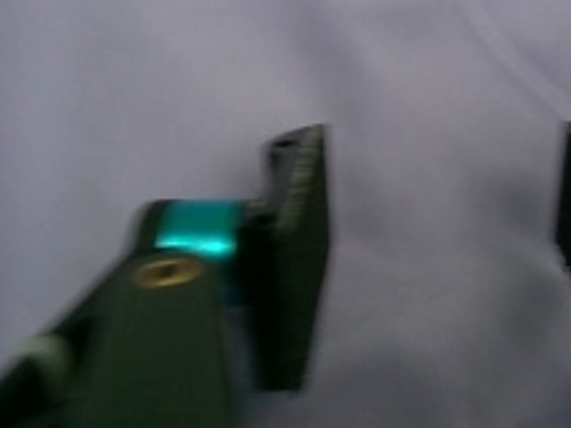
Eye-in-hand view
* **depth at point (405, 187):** 11.9 cm.
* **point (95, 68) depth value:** 14.2 cm.
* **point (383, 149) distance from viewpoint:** 12.3 cm.
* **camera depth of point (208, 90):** 13.5 cm.
